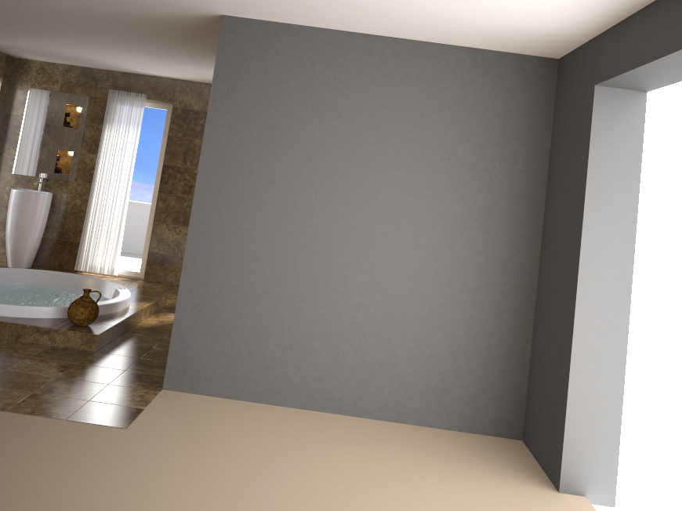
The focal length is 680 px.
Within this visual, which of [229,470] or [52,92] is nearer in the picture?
[229,470]

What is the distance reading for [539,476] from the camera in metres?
4.14

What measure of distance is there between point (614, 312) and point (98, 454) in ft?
9.07

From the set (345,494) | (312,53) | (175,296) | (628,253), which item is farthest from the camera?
(175,296)

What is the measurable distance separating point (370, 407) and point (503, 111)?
6.95 feet

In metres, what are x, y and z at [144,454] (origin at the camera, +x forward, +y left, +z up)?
(3.68, 0.98, -0.96)

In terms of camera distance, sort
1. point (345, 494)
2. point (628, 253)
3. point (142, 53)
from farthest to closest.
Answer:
point (142, 53) → point (628, 253) → point (345, 494)

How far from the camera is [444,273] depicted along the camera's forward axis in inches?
181

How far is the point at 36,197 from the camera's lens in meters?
7.99

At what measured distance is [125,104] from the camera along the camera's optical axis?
27.1 feet

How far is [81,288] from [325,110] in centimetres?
376

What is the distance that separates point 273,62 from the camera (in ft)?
14.7

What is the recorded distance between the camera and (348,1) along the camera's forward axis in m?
3.69

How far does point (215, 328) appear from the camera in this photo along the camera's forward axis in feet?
15.2

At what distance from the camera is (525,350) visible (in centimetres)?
464

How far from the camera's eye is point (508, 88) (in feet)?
14.7

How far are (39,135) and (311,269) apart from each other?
5.35 metres

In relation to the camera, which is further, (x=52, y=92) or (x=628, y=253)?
(x=52, y=92)

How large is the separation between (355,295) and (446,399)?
0.87 meters

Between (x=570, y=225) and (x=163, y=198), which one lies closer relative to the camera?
(x=570, y=225)

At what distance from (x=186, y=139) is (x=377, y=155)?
442cm

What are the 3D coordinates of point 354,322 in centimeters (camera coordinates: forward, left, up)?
(463, -9, -42)

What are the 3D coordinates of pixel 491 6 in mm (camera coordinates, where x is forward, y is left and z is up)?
(3440, -812, 1311)
